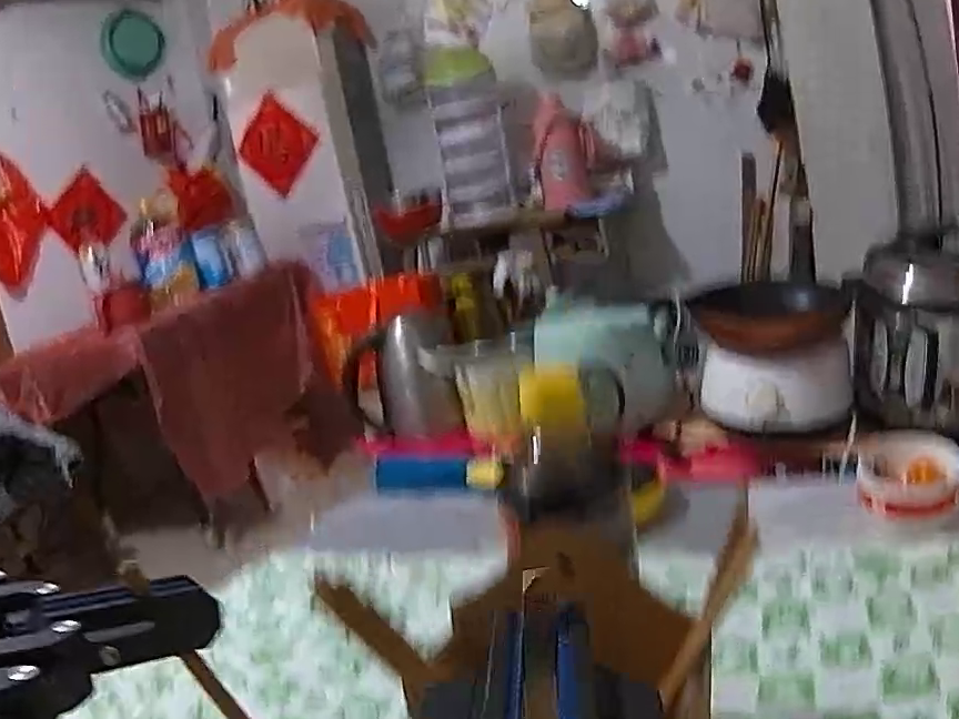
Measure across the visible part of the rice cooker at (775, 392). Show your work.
Real span ≈ 10.6 cm
Edges: (773, 354), (778, 434)
Span in the image = √((778 - 773)² + (434 - 354)²) = 80 px
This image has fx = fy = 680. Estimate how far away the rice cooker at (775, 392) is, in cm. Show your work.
Depth = focal length · real span / span in the image = 680 · 10.6 / 80 = 90.1 cm
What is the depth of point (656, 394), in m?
1.012
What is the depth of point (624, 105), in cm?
215.2
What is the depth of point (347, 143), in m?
2.343
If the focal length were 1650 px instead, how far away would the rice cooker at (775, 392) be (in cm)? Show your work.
Depth = focal length · real span / span in the image = 1650 · 10.6 / 80 = 218.6 cm
